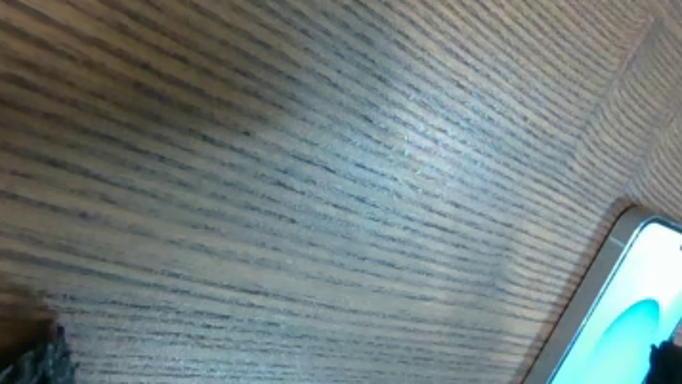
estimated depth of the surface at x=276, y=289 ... 12.0 cm.
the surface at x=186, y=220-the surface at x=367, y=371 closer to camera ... The surface at x=186, y=220.
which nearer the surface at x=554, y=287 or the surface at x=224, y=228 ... The surface at x=224, y=228.
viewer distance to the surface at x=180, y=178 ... 9.9 cm.
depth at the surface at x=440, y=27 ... 11.4 cm.
